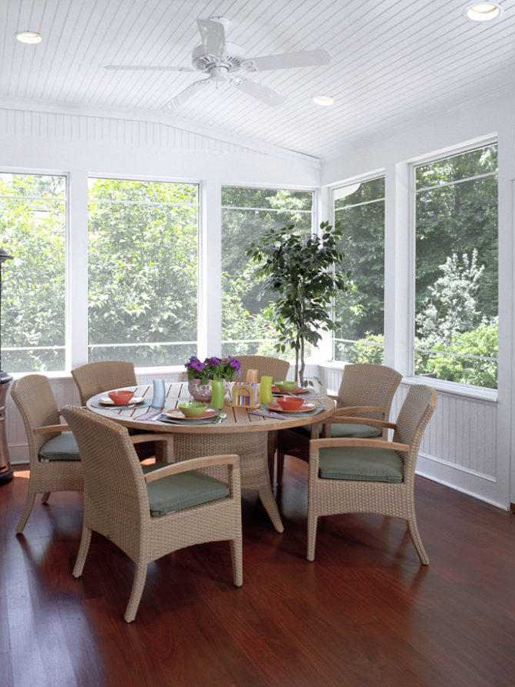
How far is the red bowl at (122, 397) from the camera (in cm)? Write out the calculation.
Edge pixels: (107, 395), (134, 395)
Physical span ≈ 15.6 cm
Apparent span = 134 - 107 = 27 px
Focal length ≈ 620 px
Distance = focal length · physical span / apparent span = 620 · 15.6 / 27 = 358.2 cm
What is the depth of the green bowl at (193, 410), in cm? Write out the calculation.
Edge pixels: (178, 408), (207, 406)
Physical span ≈ 15.3 cm
Apparent span = √((207 - 178)² + (408 - 406)²) = 29 px
Distance = focal length · physical span / apparent span = 620 · 15.3 / 29 = 327.1 cm
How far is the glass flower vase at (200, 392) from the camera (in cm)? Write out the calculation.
Edge pixels: (199, 379), (199, 402)
Physical span ≈ 14.0 cm
Apparent span = 402 - 379 = 23 px
Distance = focal length · physical span / apparent span = 620 · 14.0 / 23 = 377.4 cm
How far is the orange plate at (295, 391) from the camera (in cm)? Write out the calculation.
Edge pixels: (272, 389), (309, 390)
Physical span ≈ 25.0 cm
Apparent span = √((309 - 272)² + (390 - 389)²) = 37 px
Distance = focal length · physical span / apparent span = 620 · 25.0 / 37 = 418.9 cm
